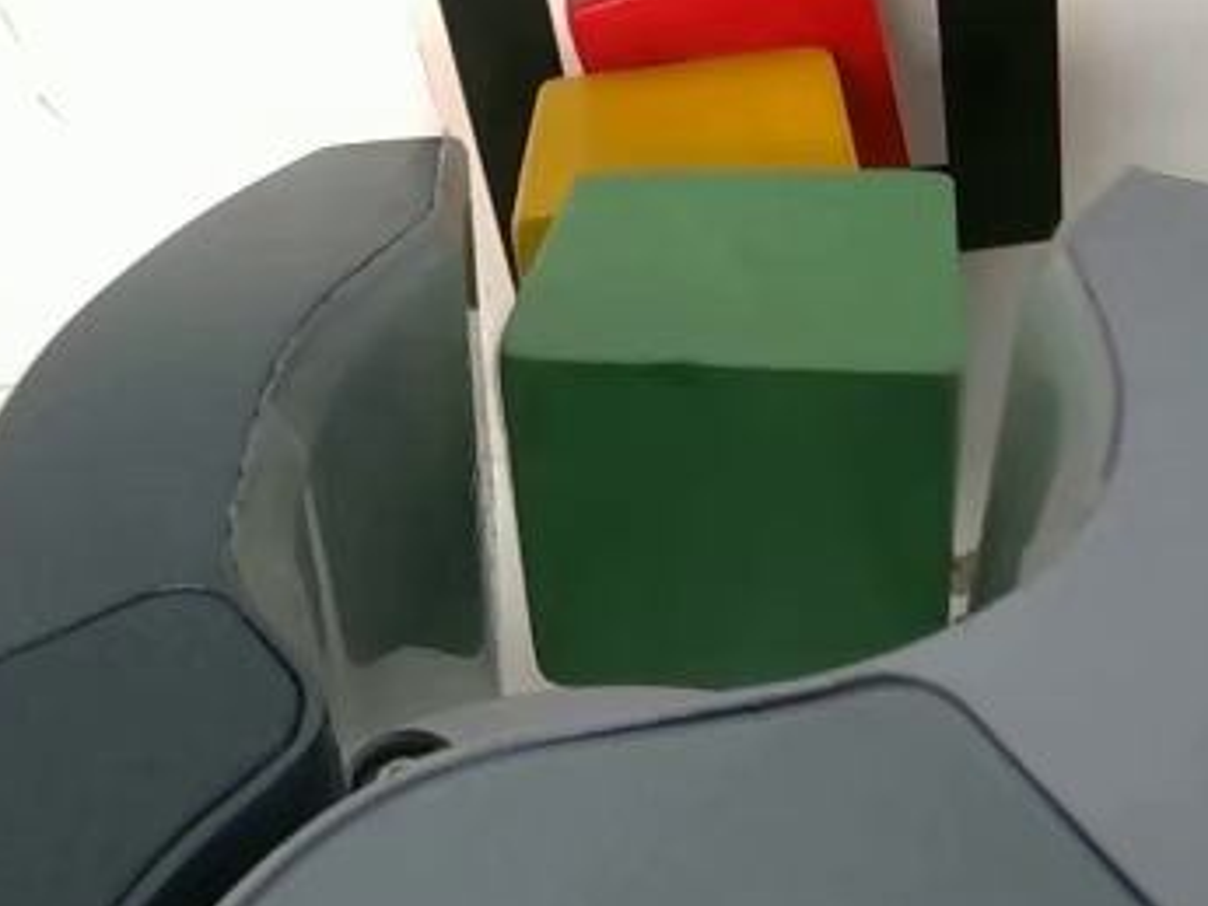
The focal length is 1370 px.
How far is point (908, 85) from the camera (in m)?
0.23
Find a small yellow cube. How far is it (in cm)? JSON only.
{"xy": [730, 110], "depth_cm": 17.4}
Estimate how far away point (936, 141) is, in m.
0.23
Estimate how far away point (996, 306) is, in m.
0.24
